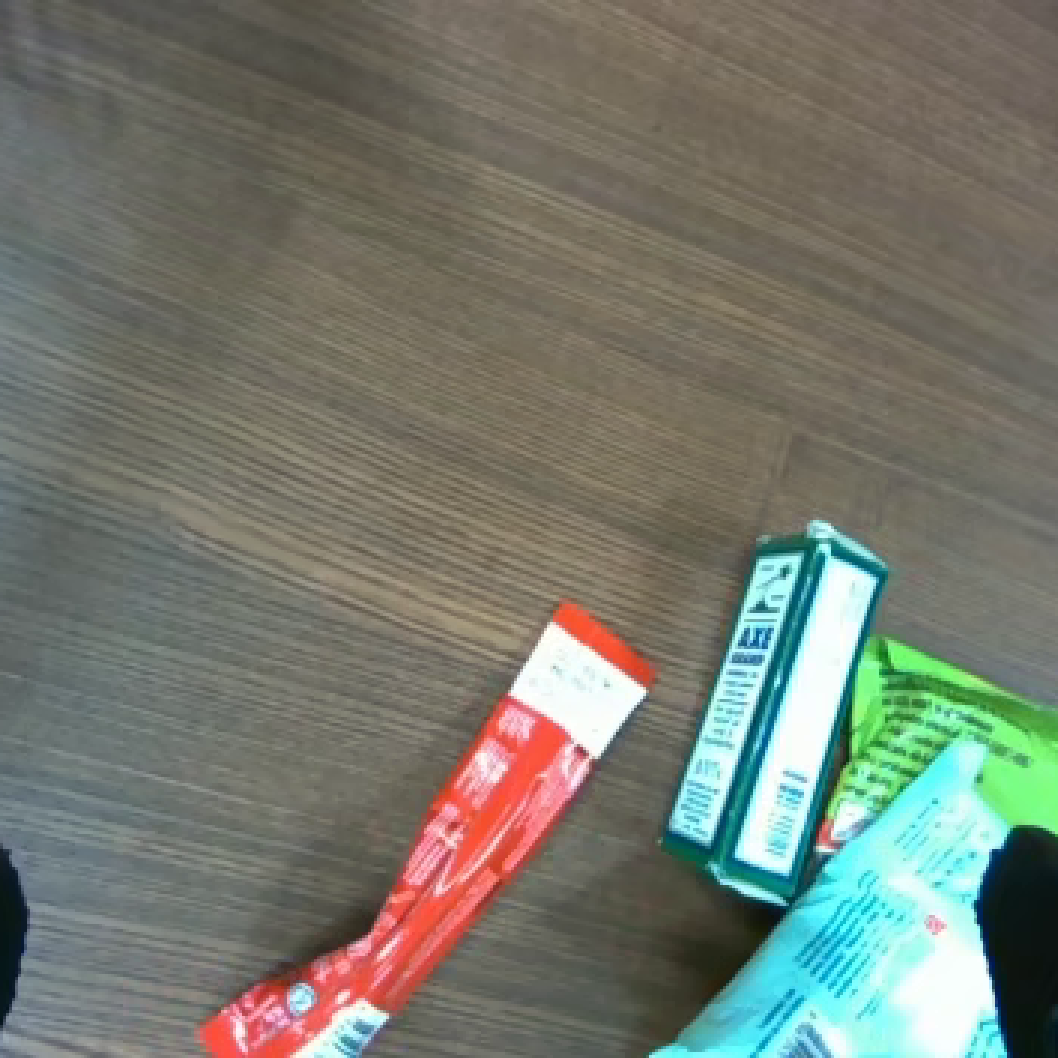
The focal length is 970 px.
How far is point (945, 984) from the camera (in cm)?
24.0
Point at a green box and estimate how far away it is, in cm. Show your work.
Position in the image: (754, 790)
Opposite edges: (725, 884), (840, 532)
Size in pixels = sqrt((840 - 725)**2 + (884 - 532)**2) = 370 px
True size ~ 9.8 cm
Depth = focal length * true size / size in pixels = 970 * 9.8 / 370 = 25.7 cm
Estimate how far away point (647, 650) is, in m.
0.283
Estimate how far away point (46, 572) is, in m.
0.242
